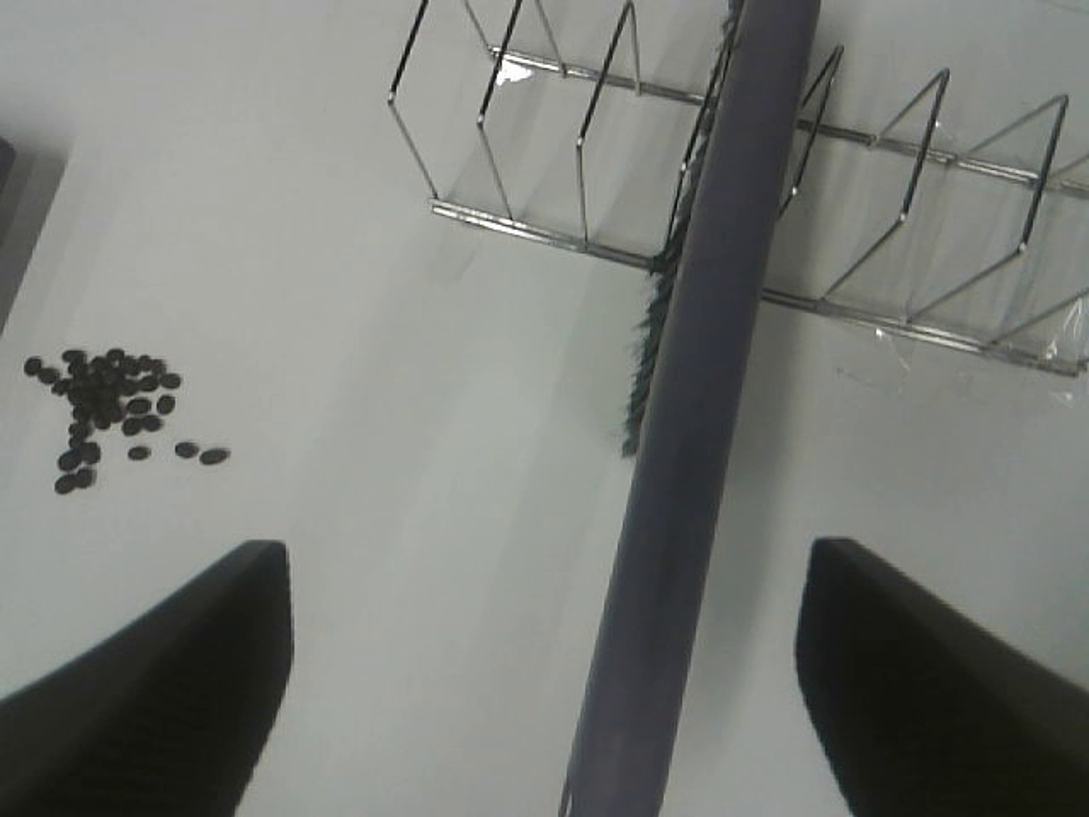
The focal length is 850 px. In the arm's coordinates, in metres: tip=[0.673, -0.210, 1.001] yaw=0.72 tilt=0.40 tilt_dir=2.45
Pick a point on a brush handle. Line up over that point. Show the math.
Brush handle: pixel (618, 770)
Going straight down, the gripper lands at: (570, 465)
Error right in the picture ≈ 0.016 m
Error up in the picture ≈ -0.076 m
Picture right, in the arm's axes = (cos(yaw), sin(yaw)) = (cos(0.72), sin(0.72)) = (0.752, 0.659)
Picture up, in the arm's axes = (-sin(yaw), cos(yaw)) = (-0.659, 0.752)
Move = error right × picture right + error up × picture up = 0.016 × (0.752, 0.659) + (-0.076) × (-0.659, 0.752) = (0.062, -0.047) m
New position = tip + move = (0.673, -0.210) + (0.062, -0.047) = (0.735, -0.257) m
Length of the move = √(0.062² + (-0.047)²) = 0.078 m
Lined up before moving (within 0.02 m)? 0.078 ≥ 0.02, so no
